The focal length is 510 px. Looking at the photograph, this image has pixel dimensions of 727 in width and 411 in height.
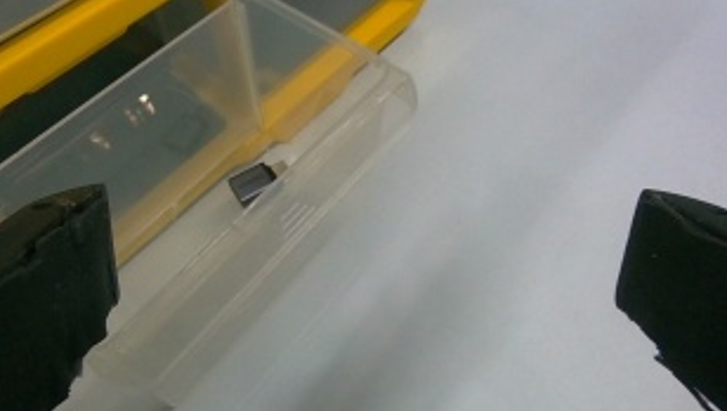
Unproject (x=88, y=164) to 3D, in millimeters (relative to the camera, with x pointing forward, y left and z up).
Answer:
(182, 103, 15)

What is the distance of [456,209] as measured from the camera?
255 mm

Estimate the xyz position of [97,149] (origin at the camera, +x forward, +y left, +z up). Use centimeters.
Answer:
(18.1, 9.8, 2.0)

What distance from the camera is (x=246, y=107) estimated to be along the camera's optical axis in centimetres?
23.2

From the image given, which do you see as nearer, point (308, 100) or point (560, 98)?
point (308, 100)

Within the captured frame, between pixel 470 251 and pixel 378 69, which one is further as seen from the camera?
pixel 470 251

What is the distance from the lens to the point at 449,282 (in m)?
0.24

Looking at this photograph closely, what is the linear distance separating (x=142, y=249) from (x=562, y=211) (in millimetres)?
202

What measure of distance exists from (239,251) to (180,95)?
0.305 ft

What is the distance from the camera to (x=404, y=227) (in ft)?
0.82

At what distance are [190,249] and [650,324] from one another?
0.648ft

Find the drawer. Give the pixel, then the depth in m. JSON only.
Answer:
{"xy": [208, 126], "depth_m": 0.221}

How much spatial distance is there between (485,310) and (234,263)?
0.13m

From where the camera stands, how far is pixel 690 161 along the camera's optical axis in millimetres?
275

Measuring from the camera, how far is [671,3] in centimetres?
33.9

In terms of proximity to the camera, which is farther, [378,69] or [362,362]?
[362,362]

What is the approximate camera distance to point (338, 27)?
268mm

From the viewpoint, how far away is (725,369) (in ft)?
0.24
